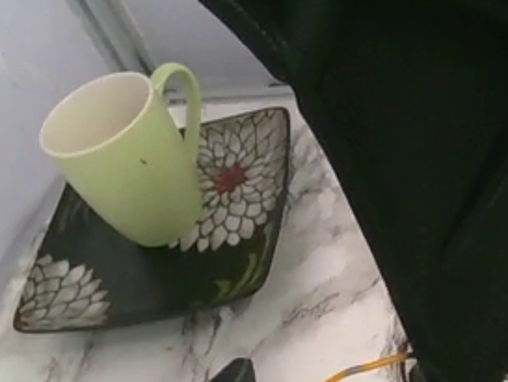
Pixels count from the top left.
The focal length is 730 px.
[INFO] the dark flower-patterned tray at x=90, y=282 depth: 528mm
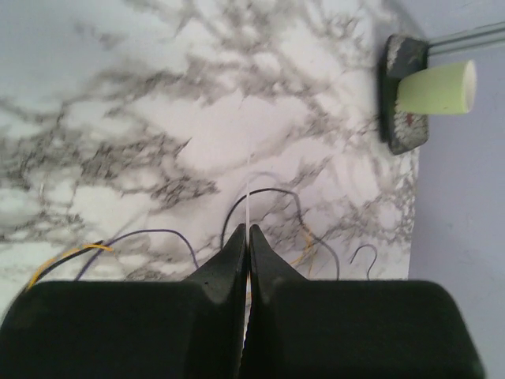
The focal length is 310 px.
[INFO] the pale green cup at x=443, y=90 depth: 489mm
